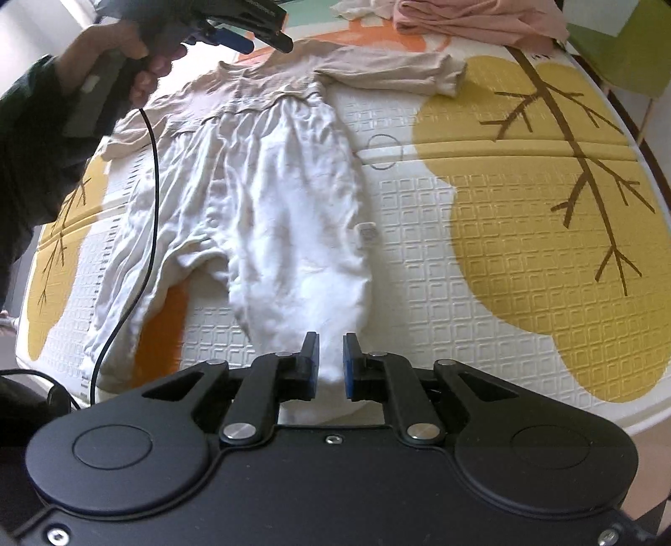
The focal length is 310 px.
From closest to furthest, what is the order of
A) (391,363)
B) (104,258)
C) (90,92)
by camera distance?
(391,363) < (90,92) < (104,258)

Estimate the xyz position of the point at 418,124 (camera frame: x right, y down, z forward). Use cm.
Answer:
(9.2, -15.6, 30.9)

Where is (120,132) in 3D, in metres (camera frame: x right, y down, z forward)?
(-0.386, -0.249, 0.437)

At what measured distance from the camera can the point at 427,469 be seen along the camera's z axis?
1.81 inches

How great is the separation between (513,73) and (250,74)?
1.268 ft

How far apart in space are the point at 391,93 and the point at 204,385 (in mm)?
372

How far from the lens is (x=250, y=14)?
18.6 cm

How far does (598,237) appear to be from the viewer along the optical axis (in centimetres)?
21.7

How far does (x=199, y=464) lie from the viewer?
0.045m

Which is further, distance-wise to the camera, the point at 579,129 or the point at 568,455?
the point at 579,129

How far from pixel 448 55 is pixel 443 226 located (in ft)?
0.767

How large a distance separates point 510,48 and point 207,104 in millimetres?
471

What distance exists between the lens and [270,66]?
40.7 cm

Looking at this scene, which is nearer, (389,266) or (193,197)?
(389,266)

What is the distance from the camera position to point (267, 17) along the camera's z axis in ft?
0.645

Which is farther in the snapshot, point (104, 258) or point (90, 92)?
point (104, 258)

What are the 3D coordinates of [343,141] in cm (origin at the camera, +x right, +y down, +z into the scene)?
(1.0, -13.4, 31.2)

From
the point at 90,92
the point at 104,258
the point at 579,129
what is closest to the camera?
the point at 90,92

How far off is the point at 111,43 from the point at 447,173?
0.310m

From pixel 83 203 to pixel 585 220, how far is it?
0.762 metres

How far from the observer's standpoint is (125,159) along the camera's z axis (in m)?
0.450

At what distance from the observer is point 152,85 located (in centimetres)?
18.8

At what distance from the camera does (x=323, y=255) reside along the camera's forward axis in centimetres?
26.9
